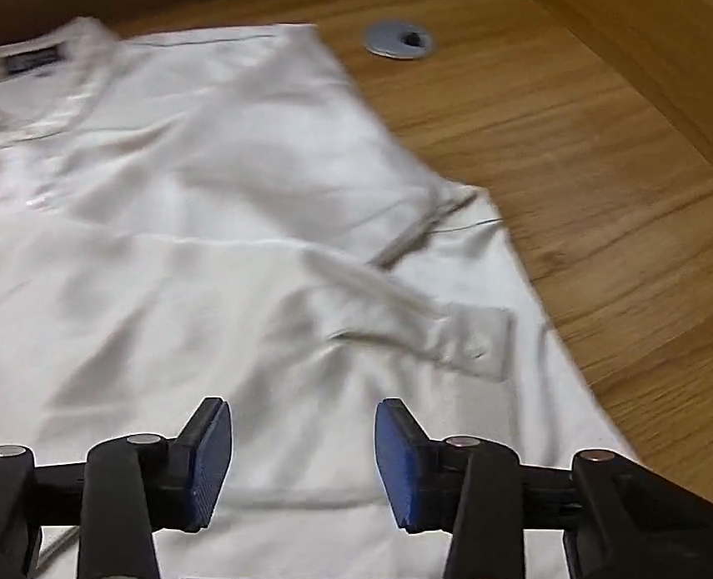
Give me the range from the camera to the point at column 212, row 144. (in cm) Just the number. 41.1
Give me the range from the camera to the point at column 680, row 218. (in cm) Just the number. 40.9
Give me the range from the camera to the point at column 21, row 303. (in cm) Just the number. 32.4
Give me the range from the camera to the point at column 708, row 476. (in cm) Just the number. 30.1
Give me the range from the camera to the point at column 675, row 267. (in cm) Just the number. 38.3
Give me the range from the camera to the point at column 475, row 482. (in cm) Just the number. 8.5
